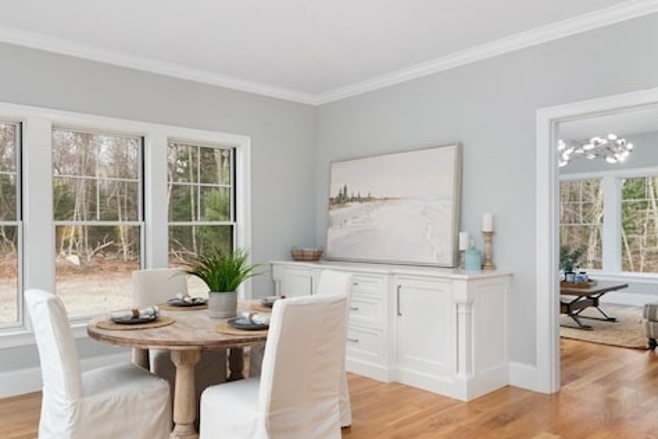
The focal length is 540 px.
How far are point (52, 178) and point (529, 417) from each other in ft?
12.8

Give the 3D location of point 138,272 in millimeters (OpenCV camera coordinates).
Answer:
(-1388, 388, 3869)

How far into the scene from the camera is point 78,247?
4.35 metres

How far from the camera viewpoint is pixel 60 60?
4168 mm

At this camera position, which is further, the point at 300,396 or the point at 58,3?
the point at 58,3

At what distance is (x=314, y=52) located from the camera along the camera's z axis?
14.6 ft

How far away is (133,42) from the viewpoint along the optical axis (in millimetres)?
4153

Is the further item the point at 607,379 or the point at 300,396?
the point at 607,379

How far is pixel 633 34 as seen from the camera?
3695mm

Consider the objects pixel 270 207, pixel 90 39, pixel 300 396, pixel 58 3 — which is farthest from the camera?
pixel 270 207

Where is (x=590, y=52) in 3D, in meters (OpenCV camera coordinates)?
(1.85, -1.19, 3.90)

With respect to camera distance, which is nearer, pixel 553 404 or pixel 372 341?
pixel 553 404

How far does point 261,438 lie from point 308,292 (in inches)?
113

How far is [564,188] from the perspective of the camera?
9713 millimetres

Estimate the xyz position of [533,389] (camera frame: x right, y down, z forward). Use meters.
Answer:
(1.56, 1.30, 4.17)

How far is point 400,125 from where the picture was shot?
16.9ft

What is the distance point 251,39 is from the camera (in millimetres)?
4134

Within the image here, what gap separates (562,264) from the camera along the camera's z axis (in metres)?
7.29

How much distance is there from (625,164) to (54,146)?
8365 millimetres

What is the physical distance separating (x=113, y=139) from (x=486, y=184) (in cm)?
319

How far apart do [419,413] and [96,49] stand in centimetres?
370

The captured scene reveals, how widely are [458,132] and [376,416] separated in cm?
246

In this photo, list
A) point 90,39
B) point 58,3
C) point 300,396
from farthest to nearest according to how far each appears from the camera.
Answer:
point 90,39 > point 58,3 > point 300,396
